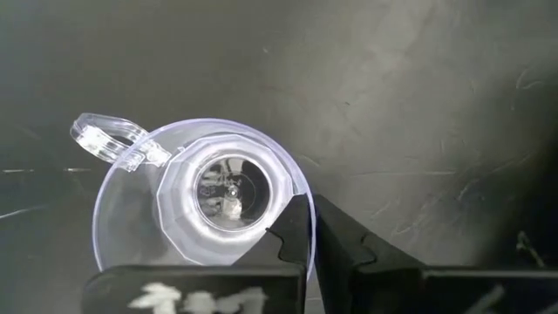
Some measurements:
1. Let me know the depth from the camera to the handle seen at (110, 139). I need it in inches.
About 6.5 in
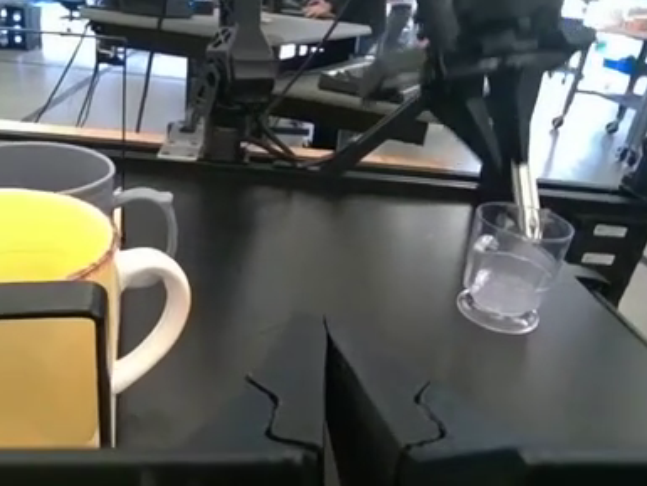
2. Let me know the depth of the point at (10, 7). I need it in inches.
About 169.7 in
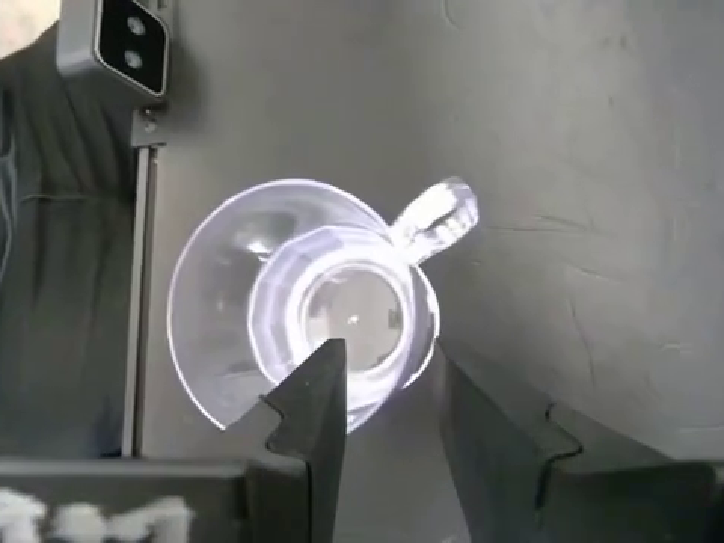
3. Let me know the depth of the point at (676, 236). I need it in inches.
About 7.3 in
